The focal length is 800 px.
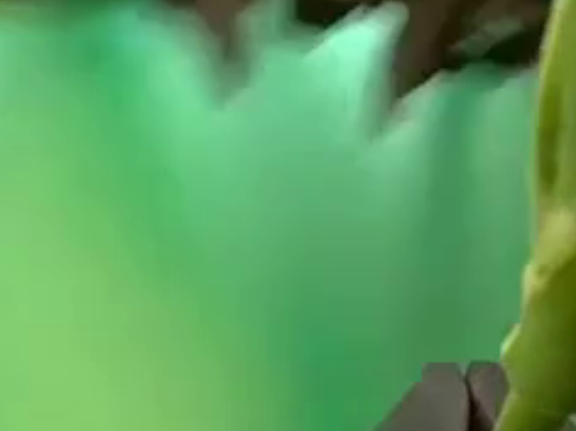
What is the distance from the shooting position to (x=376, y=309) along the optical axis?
1.573 feet

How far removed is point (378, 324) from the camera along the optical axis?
47.2cm

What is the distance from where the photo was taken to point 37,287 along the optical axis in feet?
1.619

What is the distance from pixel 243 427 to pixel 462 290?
0.534 feet

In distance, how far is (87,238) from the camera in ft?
1.709

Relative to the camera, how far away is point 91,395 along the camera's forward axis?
17.30 inches

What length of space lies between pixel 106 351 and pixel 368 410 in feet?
0.498

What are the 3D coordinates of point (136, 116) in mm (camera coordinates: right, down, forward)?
(-109, -72, 607)

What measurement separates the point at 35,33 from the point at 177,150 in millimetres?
188

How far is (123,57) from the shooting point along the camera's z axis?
2.161 feet

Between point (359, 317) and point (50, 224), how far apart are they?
208mm

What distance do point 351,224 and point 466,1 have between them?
0.864 ft

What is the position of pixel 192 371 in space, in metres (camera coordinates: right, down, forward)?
(-0.052, 0.087, 0.450)

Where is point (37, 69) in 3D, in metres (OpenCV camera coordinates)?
(-0.189, -0.111, 0.645)

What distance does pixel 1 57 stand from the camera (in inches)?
25.77

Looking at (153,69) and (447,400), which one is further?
(153,69)

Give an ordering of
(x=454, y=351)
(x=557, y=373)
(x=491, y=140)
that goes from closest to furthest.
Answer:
(x=557, y=373), (x=454, y=351), (x=491, y=140)

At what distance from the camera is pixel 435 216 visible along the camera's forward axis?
536 millimetres

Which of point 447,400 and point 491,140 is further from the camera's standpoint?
point 491,140

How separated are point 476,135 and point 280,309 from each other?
0.222 m

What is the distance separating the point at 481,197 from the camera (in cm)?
55.0

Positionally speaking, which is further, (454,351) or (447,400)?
(454,351)

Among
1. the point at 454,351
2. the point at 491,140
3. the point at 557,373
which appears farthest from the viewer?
the point at 491,140
